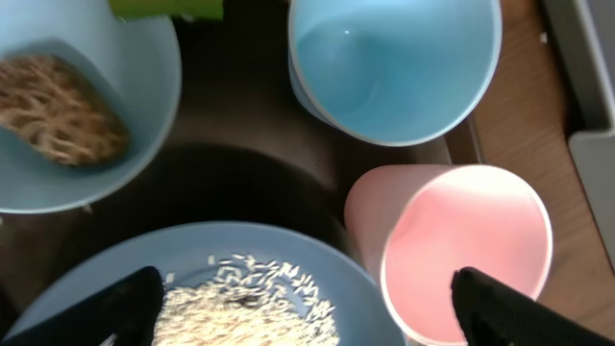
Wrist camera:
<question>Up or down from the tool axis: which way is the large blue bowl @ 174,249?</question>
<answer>down</answer>
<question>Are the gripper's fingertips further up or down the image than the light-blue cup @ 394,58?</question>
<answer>Down</answer>
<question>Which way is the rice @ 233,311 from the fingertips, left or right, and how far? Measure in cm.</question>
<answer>5 left</answer>
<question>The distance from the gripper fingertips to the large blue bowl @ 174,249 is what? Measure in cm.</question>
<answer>12</answer>
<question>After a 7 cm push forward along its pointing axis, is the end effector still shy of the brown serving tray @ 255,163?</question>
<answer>Yes</answer>
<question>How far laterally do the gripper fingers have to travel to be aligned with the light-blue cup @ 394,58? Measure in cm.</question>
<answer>5 right</answer>
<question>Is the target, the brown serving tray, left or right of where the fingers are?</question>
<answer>left</answer>
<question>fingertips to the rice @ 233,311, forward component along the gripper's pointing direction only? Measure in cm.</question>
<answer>6</answer>
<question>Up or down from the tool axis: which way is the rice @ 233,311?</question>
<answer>down</answer>
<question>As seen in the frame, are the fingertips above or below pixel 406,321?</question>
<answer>Above</answer>
